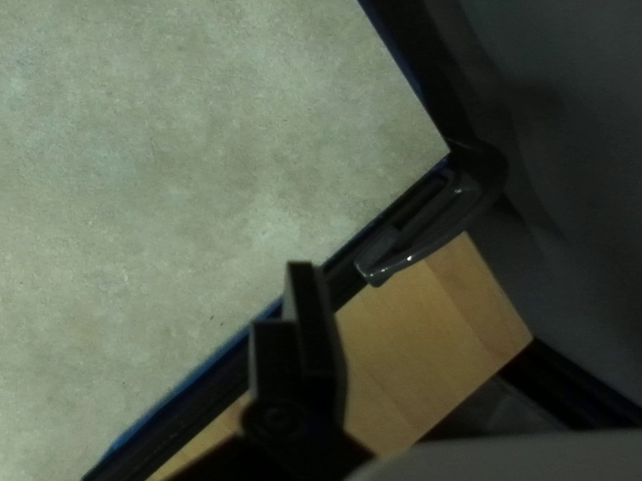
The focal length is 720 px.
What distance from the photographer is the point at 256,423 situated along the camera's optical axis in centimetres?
10.5

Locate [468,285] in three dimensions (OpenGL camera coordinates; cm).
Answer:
(9.2, -2.9, -48.2)

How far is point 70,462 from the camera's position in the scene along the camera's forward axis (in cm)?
40.1

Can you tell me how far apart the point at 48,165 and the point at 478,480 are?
0.31 meters

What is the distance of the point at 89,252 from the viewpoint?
36.8cm

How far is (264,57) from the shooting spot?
1.233ft

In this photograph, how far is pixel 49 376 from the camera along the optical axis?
0.38m

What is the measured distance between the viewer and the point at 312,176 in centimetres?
40.8

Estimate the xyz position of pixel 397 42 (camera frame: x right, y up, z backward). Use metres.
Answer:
(0.039, 0.105, -0.404)

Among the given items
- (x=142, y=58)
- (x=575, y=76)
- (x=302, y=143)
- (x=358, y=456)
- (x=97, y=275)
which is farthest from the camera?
(x=575, y=76)

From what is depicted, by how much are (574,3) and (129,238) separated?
0.25m

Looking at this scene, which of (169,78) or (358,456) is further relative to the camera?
(169,78)

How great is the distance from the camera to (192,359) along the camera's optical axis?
41.3 centimetres

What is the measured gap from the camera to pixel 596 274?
569 mm

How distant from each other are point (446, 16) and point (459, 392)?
9.71 inches

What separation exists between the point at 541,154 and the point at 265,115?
0.21m

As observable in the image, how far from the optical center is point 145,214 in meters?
0.37

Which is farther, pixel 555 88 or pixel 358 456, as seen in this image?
pixel 555 88

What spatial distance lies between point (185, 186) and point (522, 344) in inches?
10.45

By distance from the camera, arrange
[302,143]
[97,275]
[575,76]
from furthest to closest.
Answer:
[575,76], [302,143], [97,275]

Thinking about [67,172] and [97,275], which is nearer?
[67,172]

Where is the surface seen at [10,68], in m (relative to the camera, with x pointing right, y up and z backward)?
(-0.144, 0.080, -0.325)

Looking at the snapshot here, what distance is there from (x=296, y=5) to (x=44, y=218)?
167 millimetres
